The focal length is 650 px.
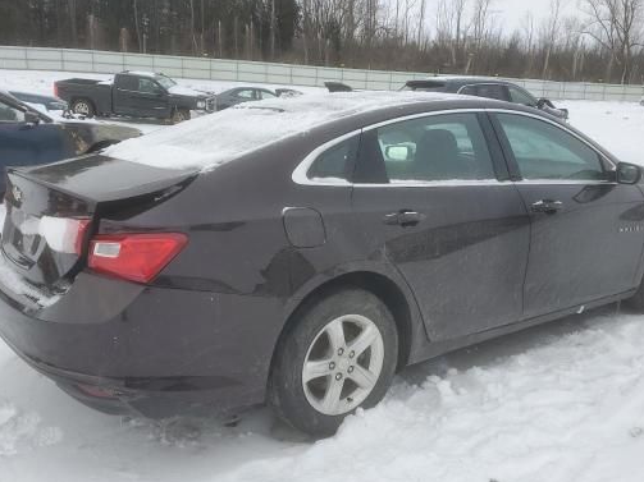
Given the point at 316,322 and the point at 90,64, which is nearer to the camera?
the point at 316,322

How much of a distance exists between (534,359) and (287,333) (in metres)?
1.79

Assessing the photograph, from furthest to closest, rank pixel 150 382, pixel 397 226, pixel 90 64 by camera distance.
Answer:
pixel 90 64 > pixel 397 226 > pixel 150 382

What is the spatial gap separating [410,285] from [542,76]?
5733 centimetres

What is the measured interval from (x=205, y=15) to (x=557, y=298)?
64524 mm

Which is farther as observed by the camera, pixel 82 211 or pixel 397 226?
pixel 397 226

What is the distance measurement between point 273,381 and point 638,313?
10.0 ft

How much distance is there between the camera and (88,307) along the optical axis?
8.02 ft

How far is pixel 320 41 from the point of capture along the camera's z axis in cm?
5546

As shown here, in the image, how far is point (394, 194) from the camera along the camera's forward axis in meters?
3.08

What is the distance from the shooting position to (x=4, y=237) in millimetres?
3211

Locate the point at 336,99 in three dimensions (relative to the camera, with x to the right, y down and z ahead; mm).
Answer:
(80, -796, 3630)

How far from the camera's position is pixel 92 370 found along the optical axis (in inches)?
96.2

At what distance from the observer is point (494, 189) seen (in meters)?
3.49

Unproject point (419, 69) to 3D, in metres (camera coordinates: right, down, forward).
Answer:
(7.93, -13.95, 52.53)

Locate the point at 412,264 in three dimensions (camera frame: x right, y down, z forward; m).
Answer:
(0.44, 0.11, 3.10)

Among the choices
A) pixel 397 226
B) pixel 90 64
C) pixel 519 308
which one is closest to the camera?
pixel 397 226

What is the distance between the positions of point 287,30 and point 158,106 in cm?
4546

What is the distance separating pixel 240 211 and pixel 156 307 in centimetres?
50

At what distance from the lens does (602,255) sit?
159 inches

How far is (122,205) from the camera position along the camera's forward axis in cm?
253

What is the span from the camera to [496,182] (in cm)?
352

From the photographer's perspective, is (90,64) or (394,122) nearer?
(394,122)
